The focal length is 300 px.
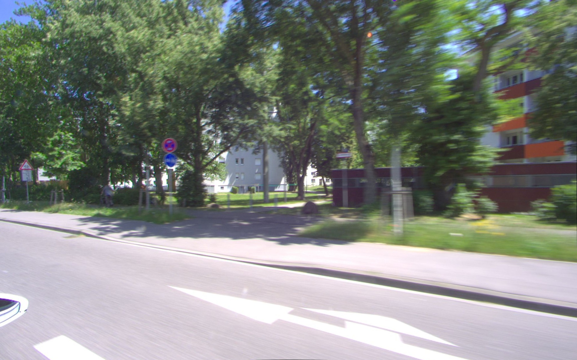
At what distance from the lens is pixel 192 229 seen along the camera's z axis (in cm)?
1034

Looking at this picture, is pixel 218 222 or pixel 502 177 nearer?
pixel 218 222

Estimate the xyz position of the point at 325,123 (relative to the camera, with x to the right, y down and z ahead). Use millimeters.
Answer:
(2950, -4782, 23734)

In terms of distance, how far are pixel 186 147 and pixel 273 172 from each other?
129 feet

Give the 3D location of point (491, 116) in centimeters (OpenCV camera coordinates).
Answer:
(809, -266, 1177)

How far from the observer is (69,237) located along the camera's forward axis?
956cm

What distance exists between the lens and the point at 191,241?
27.0 ft

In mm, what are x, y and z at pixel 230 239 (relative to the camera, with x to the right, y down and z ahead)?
(-1631, 1473, 8313)

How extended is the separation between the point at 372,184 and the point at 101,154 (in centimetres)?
2256

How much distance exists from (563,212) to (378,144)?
1324 cm

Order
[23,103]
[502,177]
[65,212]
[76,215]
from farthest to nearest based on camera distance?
1. [23,103]
2. [65,212]
3. [76,215]
4. [502,177]

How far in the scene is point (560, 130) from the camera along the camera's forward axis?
13.8 m

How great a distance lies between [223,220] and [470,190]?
32.8ft

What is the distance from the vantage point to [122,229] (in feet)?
34.0

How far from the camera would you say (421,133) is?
11.6 meters

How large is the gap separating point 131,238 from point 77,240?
159cm

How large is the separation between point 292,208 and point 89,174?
761 inches

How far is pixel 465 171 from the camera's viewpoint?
463 inches

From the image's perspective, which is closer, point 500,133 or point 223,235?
point 223,235

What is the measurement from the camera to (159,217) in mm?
12180

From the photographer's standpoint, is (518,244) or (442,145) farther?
(442,145)

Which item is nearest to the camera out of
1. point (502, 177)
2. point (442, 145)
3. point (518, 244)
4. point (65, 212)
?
point (518, 244)

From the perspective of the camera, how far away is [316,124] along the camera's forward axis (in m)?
25.1
